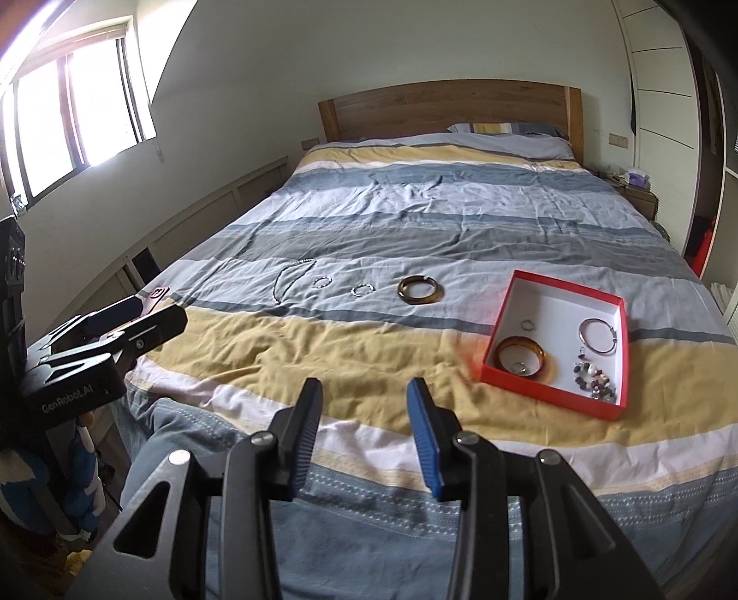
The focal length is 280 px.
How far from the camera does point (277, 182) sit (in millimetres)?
2110

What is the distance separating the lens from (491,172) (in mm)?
1018

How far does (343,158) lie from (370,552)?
170.4 cm

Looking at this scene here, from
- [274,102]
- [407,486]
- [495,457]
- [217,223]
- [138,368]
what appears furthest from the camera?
[274,102]

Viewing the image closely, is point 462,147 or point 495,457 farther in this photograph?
point 462,147

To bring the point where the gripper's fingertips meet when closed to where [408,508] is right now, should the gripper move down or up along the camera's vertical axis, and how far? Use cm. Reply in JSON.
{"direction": "down", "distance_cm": 16.0}

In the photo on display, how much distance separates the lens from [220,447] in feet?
0.970

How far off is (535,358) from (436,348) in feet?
0.475

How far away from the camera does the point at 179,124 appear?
1154 mm

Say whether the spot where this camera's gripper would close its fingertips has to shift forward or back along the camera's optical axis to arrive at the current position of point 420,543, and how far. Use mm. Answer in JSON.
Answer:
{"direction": "forward", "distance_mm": 66}

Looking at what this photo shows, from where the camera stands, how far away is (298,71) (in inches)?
61.39

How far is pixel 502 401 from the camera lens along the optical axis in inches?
11.99

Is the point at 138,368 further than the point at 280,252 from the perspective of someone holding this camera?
No

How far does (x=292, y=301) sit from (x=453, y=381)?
345 millimetres

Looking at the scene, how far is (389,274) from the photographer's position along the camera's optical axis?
1.811 feet

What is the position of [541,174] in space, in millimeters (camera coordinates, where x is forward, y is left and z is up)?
(966, -779, 601)

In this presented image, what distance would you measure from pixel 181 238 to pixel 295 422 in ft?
5.742

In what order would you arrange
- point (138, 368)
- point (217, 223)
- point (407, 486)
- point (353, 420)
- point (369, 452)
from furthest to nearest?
point (217, 223) → point (138, 368) → point (353, 420) → point (369, 452) → point (407, 486)

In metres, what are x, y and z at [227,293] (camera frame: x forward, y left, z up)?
(0.617, 0.328, 0.042)

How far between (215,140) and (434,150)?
139.9cm

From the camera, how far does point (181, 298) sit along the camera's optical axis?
0.637m

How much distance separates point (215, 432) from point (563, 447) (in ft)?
1.375

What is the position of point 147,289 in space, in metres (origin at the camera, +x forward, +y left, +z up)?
(0.762, 0.747, 0.075)

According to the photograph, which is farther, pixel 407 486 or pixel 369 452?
pixel 369 452

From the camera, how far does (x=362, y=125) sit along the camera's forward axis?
5.657 feet

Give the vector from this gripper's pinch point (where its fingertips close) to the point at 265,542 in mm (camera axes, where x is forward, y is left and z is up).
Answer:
(-88, 22, -11)

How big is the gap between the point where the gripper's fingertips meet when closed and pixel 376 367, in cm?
25.5
